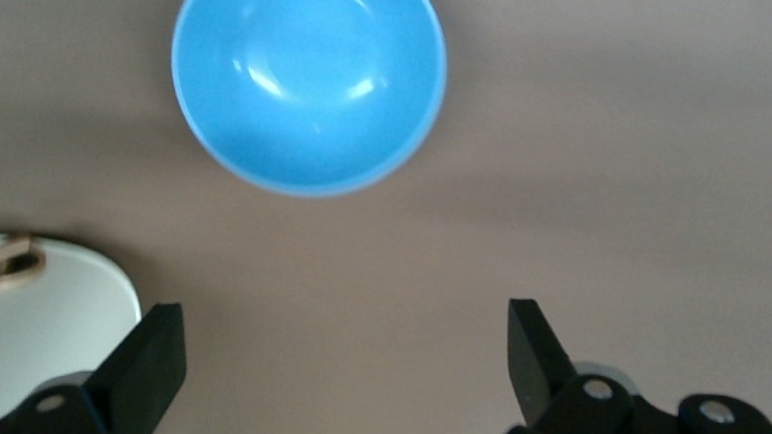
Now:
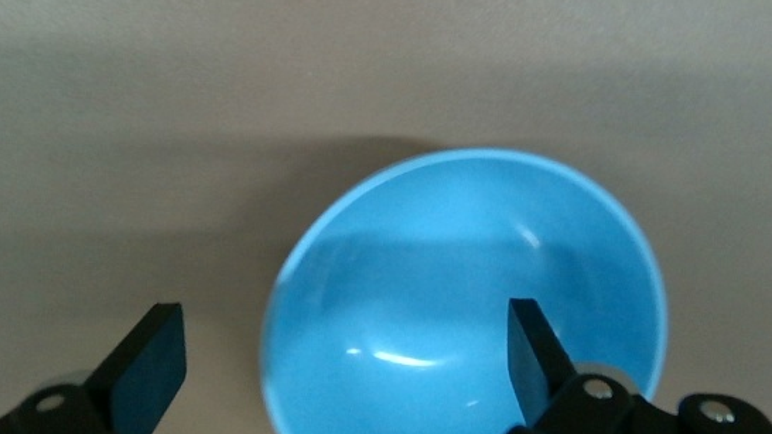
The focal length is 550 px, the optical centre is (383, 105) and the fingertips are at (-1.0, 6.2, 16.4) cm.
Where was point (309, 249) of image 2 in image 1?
out of view
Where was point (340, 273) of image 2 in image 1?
[229, 12]
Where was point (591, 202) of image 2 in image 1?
out of view
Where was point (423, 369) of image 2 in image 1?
[285, 96]
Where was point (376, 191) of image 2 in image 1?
out of view
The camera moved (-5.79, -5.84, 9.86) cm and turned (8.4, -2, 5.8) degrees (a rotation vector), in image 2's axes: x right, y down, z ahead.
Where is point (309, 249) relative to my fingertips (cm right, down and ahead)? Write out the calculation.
Same point in image 1: out of view, so can't triangulate
Depth ≈ 17.3 cm
Right of the camera = (x − centre x) × depth ÷ focal length = (309 − 383) × 17.3 ÷ 550 = -2.3 cm
Down from the camera = (y − centre y) × depth ÷ focal length = (249 − 105) × 17.3 ÷ 550 = 4.5 cm
Offset = (right, down, depth) − fingertips = (-2.3, 4.5, 17.3) − (-1.0, 6.2, 16.4) = (-1.3, -1.7, 0.9) cm
Would the fingertips close on that exact spot? maybe
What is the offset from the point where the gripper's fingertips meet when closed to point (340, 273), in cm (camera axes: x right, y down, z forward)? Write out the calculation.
Same point in image 1: (229, 12)
Lens distortion: small
Without the rotation = (229, 12) rotated by (-8.4, 2, -5.8) degrees = (247, 109)
Disparity in y = 109 − 273 = -164 px
Pixels from centre = 109 − 105 = 4 px
Depth = (focal length × move down − pixels from centre × move ahead) ÷ disparity = (550 × (-5.84) − 4 × 9.86) ÷ (-164) = (-3212 − 39.44) ÷ (-164) = -3251.44 ÷ (-164) = 19.8 cm
Right of the camera = (x − centre x) × depth ÷ focal length = (340 − 383) × 19.8 ÷ 550 = -1.5 cm
Down from the camera = (y − centre y) × depth ÷ focal length = (273 − 105) × 19.8 ÷ 550 = 6.0 cm
Offset = (right, down, depth) − fingertips = (-1.5, 6.0, 19.8) − (-1.0, 6.2, 16.4) = (-0.5, -0.2, 3.4) cm
Would the fingertips close on that exact spot? no
